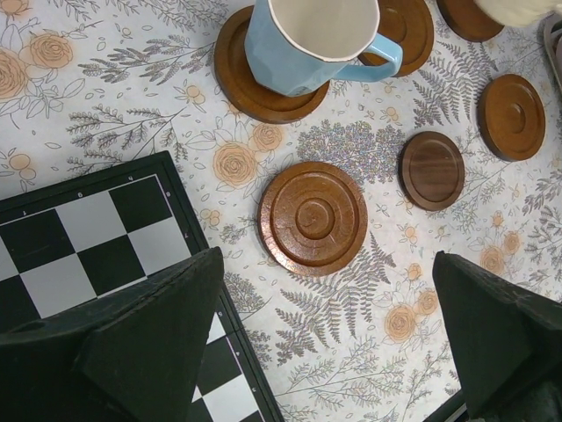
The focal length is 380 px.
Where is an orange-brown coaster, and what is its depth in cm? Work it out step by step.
Position in the image: (313, 206)
Edge pixels: (312, 162), (312, 275)
Size in the image = 275 - 162 = 113 px
Actual size ≈ 10.8 cm
Distance from the camera = focal length · actual size / size in the image = 380 · 10.8 / 113 = 36.3 cm
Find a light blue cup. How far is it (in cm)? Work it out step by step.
Position in the image: (308, 34)
Edge pixels: (245, 48), (400, 48)
Size in the image = 400 - 245 = 155 px
Actual size ≈ 12.1 cm
Distance from the camera = focal length · actual size / size in the image = 380 · 12.1 / 155 = 29.7 cm
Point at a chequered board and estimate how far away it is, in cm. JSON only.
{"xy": [54, 251], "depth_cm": 26.7}
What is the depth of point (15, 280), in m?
0.258
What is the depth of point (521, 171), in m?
0.489
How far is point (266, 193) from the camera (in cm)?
34.2
